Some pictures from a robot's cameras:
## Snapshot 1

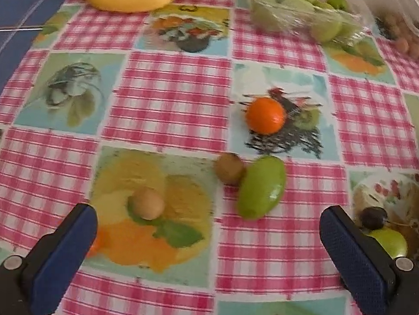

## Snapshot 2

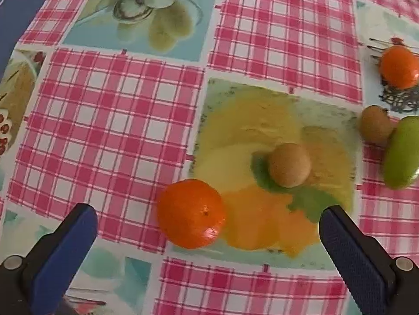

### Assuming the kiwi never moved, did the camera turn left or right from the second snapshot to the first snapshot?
Right

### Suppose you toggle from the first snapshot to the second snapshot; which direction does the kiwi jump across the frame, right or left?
Right

